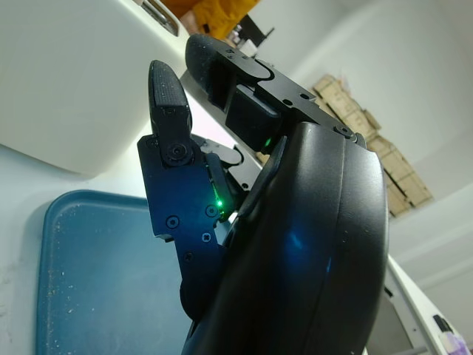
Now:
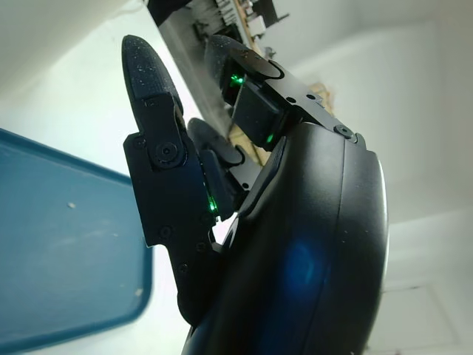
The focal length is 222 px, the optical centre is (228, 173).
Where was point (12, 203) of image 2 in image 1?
[138, 249]
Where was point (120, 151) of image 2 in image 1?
hidden
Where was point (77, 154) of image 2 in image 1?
hidden
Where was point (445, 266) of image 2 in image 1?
out of view
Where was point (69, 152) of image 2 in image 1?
hidden
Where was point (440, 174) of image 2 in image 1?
out of view
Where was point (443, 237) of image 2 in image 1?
out of view
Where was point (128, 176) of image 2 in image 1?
hidden
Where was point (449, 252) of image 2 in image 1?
out of view
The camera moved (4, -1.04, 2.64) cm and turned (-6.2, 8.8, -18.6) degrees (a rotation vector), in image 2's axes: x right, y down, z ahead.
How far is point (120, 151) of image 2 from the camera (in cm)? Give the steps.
Same point in image 1: hidden, so can't triangulate
Depth ≈ 30.1 cm
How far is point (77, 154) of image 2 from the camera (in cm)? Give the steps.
Same point in image 1: hidden, so can't triangulate
Depth ≈ 24.1 cm
